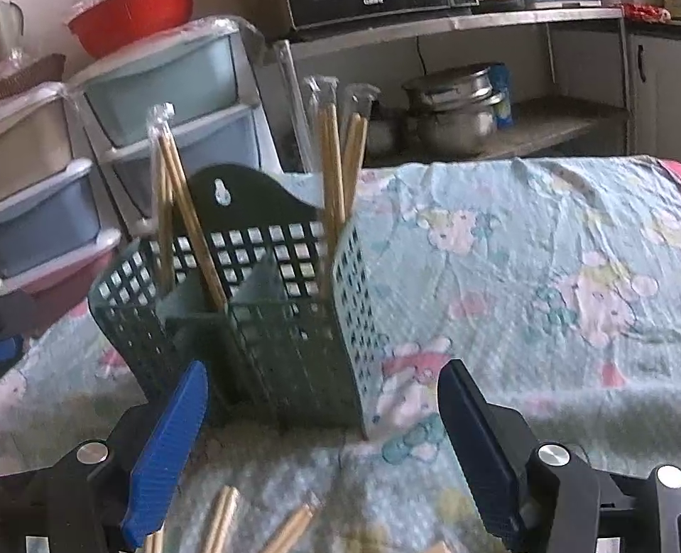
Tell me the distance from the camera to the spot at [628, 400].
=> 8.4 inches
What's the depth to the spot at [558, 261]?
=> 14.4 inches
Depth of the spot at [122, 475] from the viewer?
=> 2.8 inches
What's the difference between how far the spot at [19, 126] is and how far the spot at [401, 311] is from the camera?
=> 10.2 inches
